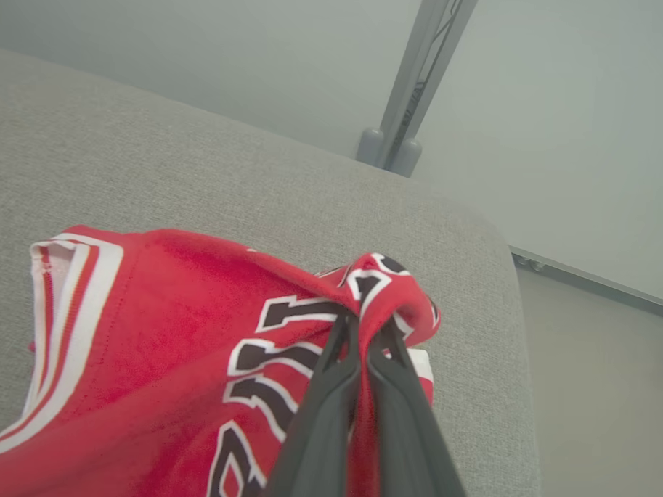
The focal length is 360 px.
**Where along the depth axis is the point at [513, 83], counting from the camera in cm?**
about 50.8 cm

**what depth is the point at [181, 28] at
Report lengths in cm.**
about 60.4 cm

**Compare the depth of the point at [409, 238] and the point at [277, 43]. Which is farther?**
the point at [277, 43]

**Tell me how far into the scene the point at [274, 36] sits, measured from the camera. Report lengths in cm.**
about 57.2 cm

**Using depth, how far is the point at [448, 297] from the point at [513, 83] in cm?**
about 38.4 cm

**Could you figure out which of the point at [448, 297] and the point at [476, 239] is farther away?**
the point at [476, 239]

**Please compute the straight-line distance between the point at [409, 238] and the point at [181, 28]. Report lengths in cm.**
about 52.7 cm

